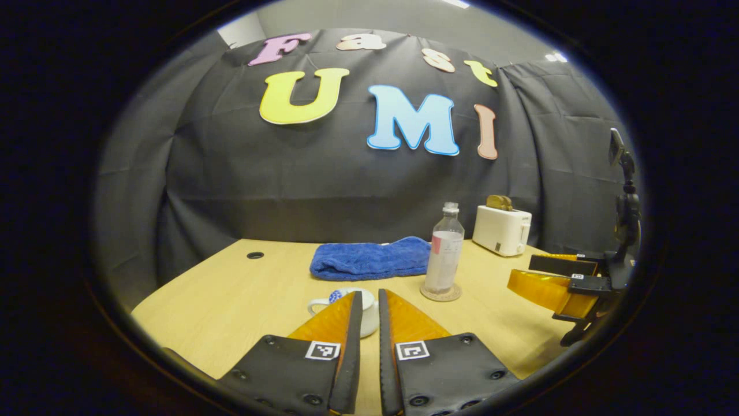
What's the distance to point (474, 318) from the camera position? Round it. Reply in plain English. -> Estimated at 24 centimeters.
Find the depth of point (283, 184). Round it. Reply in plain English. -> The camera is 59 centimeters from point (283, 184).
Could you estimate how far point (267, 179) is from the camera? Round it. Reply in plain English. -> Looks like 58 centimeters.
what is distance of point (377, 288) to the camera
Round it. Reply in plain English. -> Approximately 38 centimeters.
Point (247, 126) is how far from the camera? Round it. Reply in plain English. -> 51 centimeters, roughly.
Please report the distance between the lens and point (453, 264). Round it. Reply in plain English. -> That's 32 centimeters.
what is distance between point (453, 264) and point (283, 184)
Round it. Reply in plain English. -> 58 centimeters
